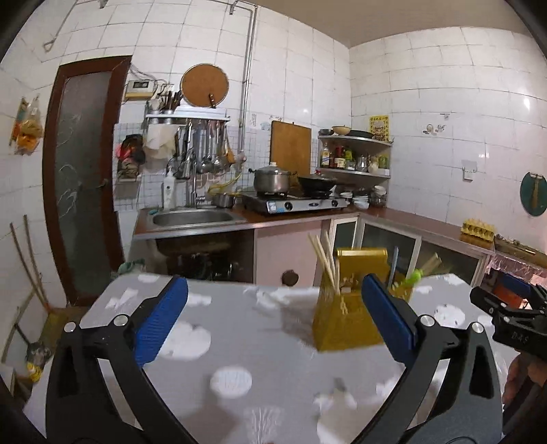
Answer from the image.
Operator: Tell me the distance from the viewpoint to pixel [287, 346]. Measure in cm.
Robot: 31.8 cm or so.
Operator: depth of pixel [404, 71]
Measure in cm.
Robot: Looks like 145.0 cm.
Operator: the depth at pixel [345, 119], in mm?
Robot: It's roughly 2120 mm from the lens.
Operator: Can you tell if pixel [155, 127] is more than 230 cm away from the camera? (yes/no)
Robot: no
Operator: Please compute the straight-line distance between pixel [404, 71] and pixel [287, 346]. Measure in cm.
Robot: The distance is about 244.0 cm.
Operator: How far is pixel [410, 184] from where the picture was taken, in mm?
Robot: The depth is 1681 mm.
